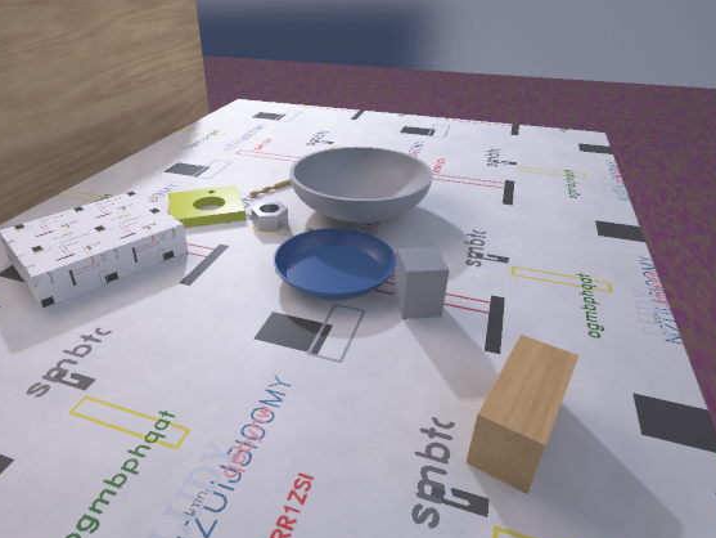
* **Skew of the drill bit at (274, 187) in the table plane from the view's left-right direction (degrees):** 45
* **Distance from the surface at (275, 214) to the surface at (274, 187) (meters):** 0.11
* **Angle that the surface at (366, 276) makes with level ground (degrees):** 0
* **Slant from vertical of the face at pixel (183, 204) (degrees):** 90
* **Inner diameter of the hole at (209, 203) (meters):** 0.04
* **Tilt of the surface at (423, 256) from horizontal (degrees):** 0
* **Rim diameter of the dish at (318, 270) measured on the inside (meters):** 0.12
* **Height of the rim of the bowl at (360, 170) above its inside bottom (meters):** 0.05
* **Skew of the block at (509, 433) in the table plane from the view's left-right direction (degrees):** 59
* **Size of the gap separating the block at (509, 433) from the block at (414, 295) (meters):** 0.09
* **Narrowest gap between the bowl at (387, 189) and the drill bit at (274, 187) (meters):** 0.05
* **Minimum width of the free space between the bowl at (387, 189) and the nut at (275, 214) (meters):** 0.02
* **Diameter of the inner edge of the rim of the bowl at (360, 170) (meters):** 0.16
